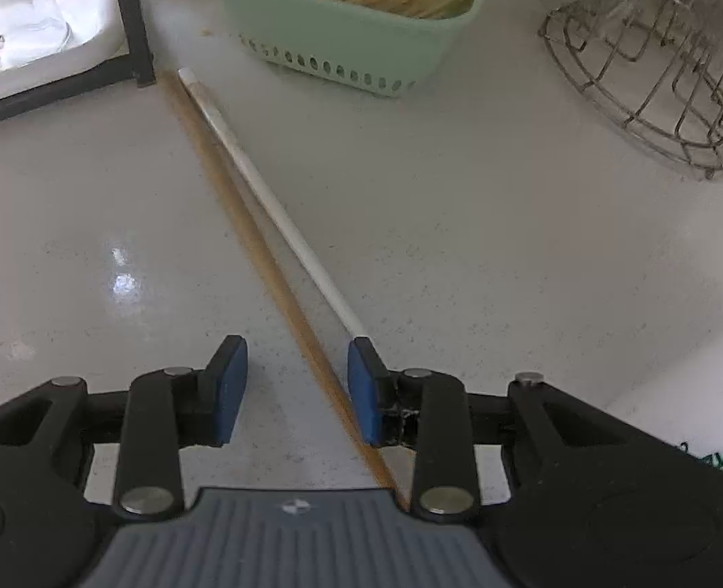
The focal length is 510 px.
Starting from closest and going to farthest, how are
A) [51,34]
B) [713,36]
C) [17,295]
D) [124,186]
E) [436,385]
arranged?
[436,385] → [17,295] → [124,186] → [51,34] → [713,36]

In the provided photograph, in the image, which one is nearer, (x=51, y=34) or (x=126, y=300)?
(x=126, y=300)

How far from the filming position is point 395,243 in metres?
0.207

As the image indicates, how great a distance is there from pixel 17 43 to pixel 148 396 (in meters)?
0.247

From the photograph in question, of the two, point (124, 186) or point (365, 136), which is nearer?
point (124, 186)

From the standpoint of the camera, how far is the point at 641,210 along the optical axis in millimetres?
237

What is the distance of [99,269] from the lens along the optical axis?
18.3cm

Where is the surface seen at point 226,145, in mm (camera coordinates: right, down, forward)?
(-60, -66, 217)

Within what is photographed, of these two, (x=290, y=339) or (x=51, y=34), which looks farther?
(x=51, y=34)

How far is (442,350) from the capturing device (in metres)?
0.189

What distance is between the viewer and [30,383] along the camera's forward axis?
0.519 ft

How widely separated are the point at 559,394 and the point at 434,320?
98 mm

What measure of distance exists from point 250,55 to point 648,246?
233mm

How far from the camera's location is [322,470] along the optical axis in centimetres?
16.3

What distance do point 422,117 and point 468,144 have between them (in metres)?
0.027

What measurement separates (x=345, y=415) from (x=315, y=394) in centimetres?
1.3

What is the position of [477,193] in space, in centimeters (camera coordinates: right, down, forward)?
(5.3, -4.5, 22.5)

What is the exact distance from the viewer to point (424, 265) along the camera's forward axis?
8.06 inches

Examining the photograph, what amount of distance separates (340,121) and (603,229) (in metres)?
0.139

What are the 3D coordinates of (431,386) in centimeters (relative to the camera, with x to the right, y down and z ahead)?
(1.4, 1.8, 10.0)

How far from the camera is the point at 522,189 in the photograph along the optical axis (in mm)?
230

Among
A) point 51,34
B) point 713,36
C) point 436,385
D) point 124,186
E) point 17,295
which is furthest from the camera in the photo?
point 713,36

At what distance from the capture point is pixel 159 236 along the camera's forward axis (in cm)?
19.4
